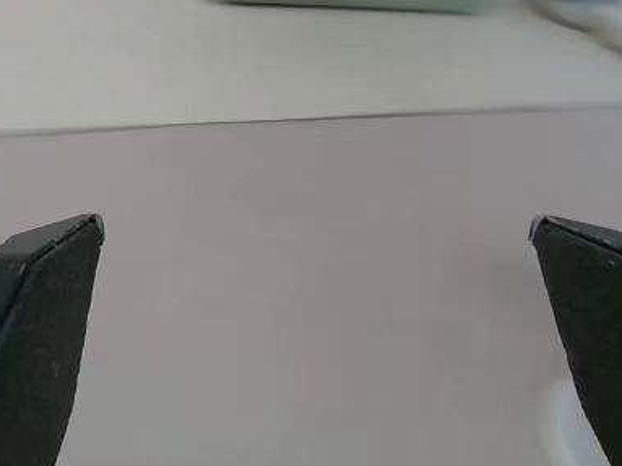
What's the camera's distance to the surface at <570, 283> in centimetres? 9.2
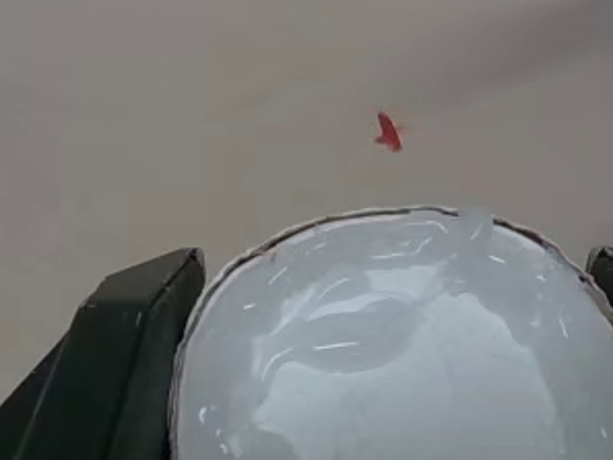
What's the camera's distance to the surface at <108, 133> in centimetres? 23.5
